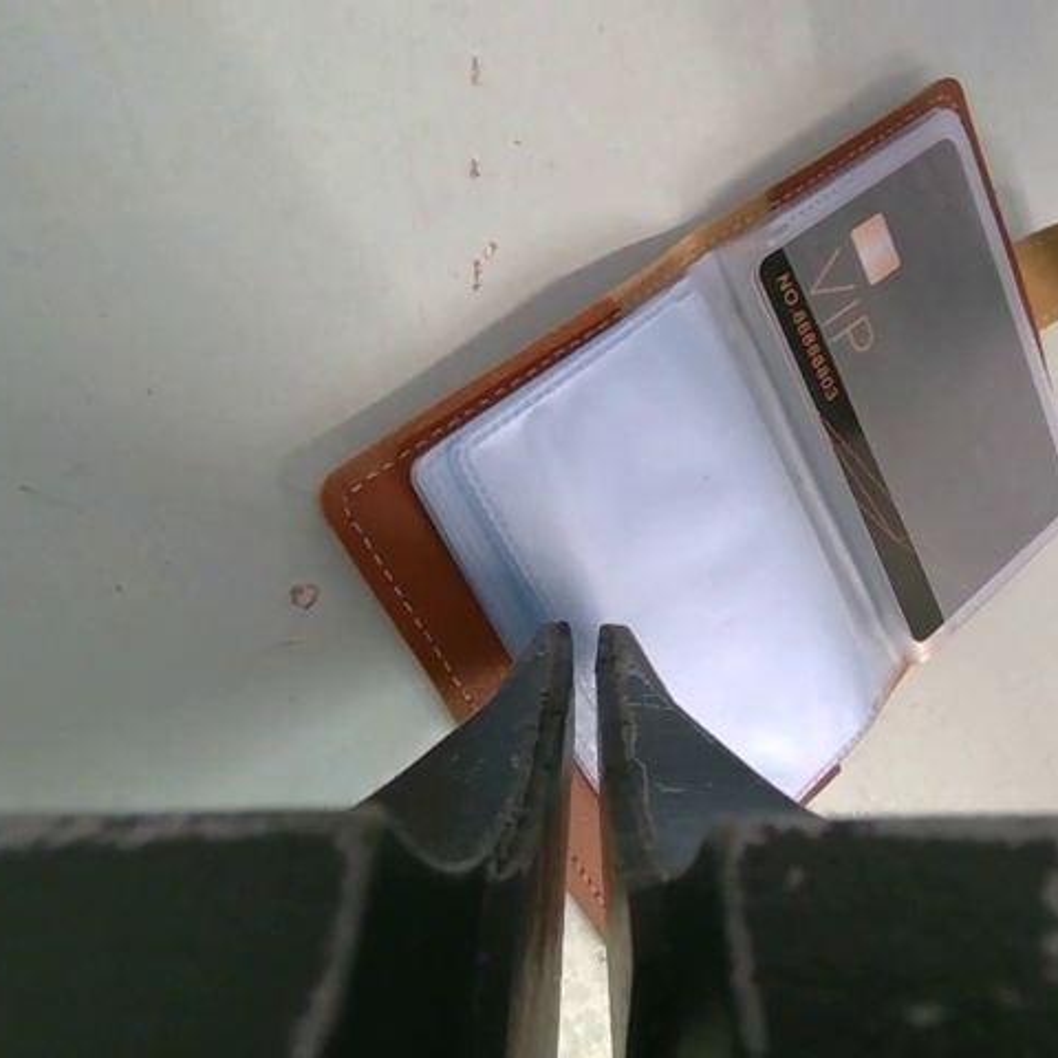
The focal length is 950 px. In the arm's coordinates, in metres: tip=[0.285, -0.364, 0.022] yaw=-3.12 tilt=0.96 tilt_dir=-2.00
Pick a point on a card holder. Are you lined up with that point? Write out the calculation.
Card holder: pixel (384, 490)
Going straight down, the gripper lands at: (542, 633)
Error right in the image ≈ -0.028 m
Error up in the image ≈ 0.025 m
Image right, in the arm's axes = (cos(yaw), sin(yaw)) = (cos(-3.12), sin(-3.12)) = (-1.000, -0.022)
Image up, in the arm's axes = (-sin(yaw), cos(yaw)) = (0.022, -1.000)
Move = error right · image right + error up · image up = -0.028 · (-1.000, -0.022) + 0.025 · (0.022, -1.000) = (0.029, -0.024) m
Target = tip + move = (0.285, -0.364) + (0.029, -0.024) = (0.314, -0.388) m
Length of the move = √(0.029² + (-0.024)²) = 0.038 m
Lined up (within 0.02 m)? 0.038 ≥ 0.02, so no
